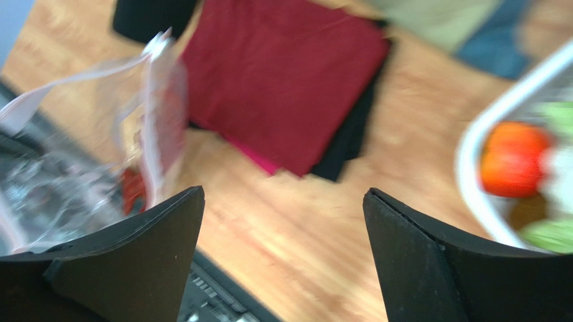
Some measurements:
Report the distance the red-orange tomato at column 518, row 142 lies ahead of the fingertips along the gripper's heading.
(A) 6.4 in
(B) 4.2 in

(B) 4.2 in

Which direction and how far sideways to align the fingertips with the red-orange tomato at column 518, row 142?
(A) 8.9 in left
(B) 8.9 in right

(B) 8.9 in right

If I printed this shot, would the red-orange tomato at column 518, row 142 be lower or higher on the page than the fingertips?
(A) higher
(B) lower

(A) higher

